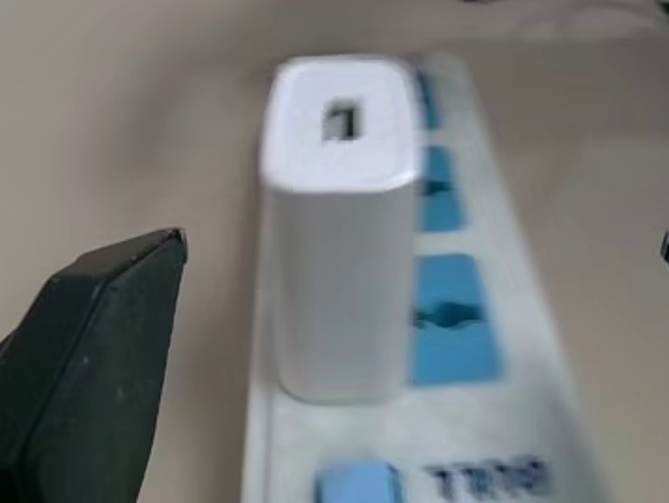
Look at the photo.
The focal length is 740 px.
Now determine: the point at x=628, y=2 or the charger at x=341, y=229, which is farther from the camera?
the point at x=628, y=2

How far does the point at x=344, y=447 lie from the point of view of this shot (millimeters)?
134 mm

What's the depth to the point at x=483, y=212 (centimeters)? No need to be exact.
18 cm

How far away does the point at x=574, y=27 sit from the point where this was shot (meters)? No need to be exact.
0.30 m

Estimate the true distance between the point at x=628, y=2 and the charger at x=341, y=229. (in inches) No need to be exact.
11 in

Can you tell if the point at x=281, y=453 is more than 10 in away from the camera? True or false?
false

